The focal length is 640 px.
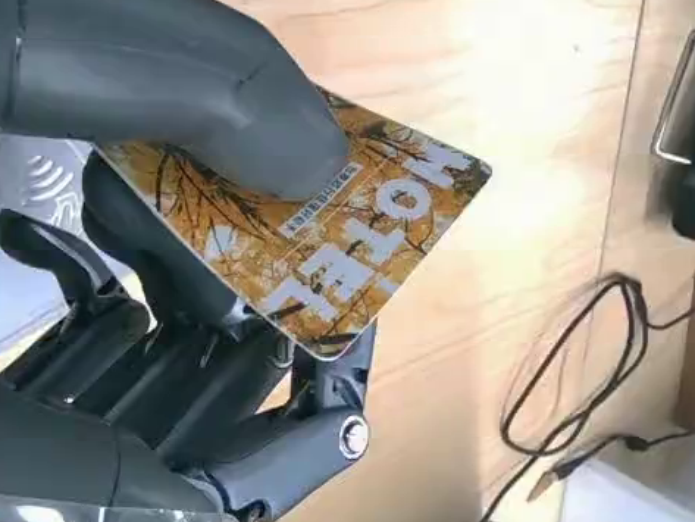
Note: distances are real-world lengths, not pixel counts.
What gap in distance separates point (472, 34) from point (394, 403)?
0.671 feet

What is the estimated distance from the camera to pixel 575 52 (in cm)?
37.0

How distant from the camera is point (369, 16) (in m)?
0.271

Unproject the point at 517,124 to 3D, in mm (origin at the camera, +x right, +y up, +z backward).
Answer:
(94, 75, -360)

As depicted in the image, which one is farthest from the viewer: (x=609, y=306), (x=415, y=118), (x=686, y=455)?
(x=686, y=455)

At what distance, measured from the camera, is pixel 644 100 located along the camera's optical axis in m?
0.439

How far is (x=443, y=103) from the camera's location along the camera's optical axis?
317mm

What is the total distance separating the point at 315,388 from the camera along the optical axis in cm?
12.8

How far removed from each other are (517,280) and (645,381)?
0.961ft

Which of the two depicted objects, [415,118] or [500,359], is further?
[500,359]

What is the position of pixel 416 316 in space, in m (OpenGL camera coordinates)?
(0.039, -0.032, -0.361)

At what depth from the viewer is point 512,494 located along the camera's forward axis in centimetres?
50.9

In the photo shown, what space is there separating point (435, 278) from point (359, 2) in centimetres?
15.5

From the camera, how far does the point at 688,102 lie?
47.8 cm

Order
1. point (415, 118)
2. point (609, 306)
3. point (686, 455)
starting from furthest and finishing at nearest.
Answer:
point (686, 455) > point (609, 306) > point (415, 118)

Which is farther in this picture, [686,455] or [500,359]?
[686,455]

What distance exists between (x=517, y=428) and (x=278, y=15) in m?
0.362

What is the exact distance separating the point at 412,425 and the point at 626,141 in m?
0.240

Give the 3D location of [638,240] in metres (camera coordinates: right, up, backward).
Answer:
(0.229, 0.015, -0.511)

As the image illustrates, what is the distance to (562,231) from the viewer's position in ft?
1.414

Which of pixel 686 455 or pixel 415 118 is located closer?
pixel 415 118

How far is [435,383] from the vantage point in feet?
1.295

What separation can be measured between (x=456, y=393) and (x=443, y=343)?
4.8 cm
